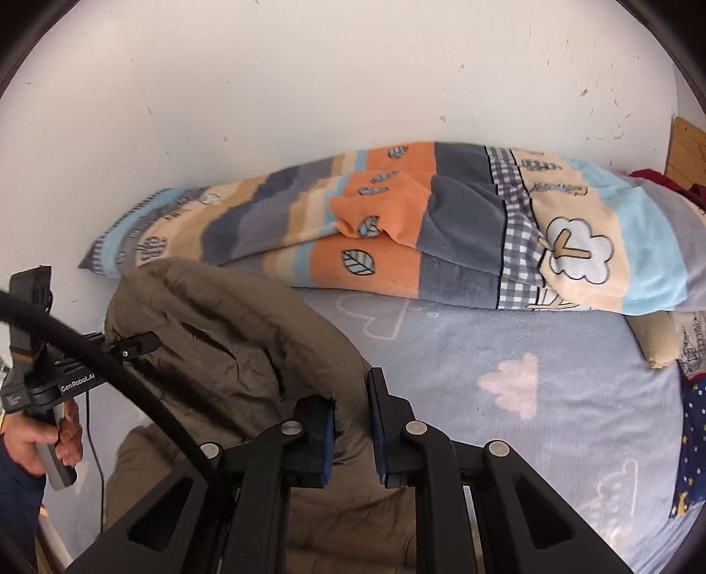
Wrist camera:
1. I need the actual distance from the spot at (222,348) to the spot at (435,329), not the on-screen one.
31.3cm
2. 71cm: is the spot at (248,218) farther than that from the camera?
nope
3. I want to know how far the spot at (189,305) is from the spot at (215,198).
75.5cm
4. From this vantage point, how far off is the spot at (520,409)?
26.1cm
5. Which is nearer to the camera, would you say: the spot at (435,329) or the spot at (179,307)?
the spot at (179,307)
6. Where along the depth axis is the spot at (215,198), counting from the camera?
72.3cm
